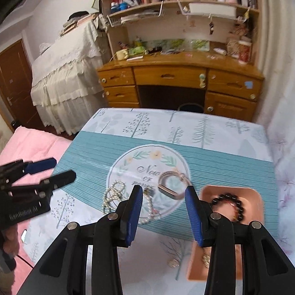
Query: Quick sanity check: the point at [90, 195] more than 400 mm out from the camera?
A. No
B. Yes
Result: A.
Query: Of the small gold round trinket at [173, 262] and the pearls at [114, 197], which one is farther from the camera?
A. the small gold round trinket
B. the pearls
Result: B.
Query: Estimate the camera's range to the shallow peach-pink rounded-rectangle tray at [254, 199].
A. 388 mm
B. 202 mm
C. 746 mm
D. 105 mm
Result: B.
